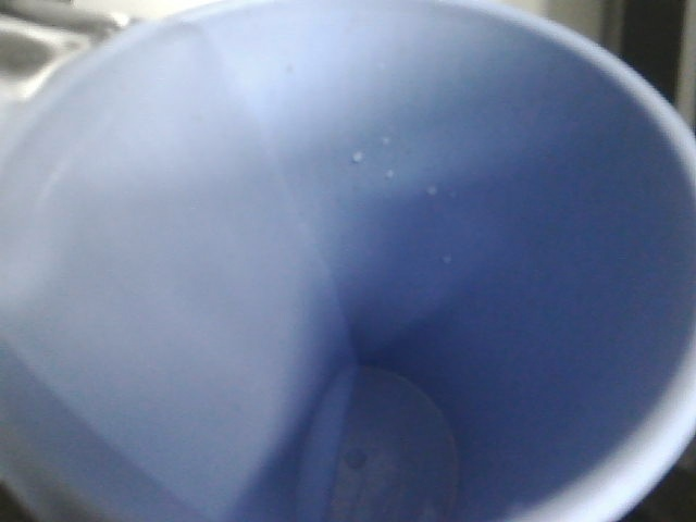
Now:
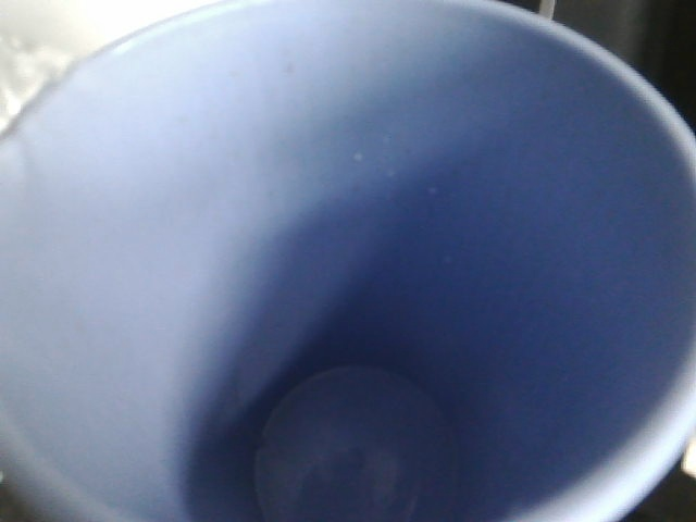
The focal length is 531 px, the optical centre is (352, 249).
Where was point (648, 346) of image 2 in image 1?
on the gripper
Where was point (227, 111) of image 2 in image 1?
out of view
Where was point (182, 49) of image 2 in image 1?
out of view
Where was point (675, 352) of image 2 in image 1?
on the gripper
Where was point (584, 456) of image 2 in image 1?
on the gripper
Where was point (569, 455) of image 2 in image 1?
on the gripper
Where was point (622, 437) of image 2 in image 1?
on the gripper
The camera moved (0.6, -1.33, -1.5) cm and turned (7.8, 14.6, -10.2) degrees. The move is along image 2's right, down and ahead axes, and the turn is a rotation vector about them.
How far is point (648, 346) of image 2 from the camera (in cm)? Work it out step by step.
Same point in image 1: it moves with the camera, so can't triangulate
Estimated depth ≈ 6.5 cm
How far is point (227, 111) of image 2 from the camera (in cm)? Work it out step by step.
Same point in image 1: out of view, so can't triangulate
Estimated depth ≈ 10.1 cm
